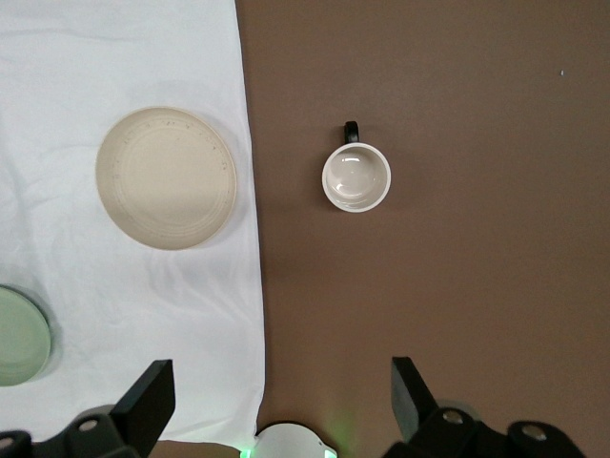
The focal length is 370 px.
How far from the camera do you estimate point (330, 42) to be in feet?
1.82

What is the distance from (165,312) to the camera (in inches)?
25.91

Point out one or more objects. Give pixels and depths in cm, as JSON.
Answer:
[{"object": "mug", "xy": [356, 177], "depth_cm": 59.3}, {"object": "gray plate", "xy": [166, 177], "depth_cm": 59.9}]

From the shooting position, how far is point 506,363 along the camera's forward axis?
65.8 cm

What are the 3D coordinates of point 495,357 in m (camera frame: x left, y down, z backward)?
(-0.337, 0.227, -0.657)

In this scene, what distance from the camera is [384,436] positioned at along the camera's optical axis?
27.74 inches

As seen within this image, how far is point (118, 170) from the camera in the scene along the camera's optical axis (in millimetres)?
595

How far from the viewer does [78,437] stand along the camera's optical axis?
0.323 feet

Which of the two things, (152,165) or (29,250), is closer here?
(152,165)

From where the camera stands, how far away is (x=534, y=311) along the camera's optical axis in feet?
2.08

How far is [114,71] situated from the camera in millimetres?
570

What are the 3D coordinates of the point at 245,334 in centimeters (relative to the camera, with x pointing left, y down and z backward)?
(11.1, 18.6, -66.1)

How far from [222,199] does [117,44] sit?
0.28m

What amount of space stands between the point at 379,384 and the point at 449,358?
13.4 cm

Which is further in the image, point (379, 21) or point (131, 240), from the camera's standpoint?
point (131, 240)

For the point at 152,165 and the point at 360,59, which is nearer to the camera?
the point at 360,59

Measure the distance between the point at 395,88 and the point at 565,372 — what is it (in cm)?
58.5

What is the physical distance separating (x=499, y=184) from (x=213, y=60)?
48.9 cm
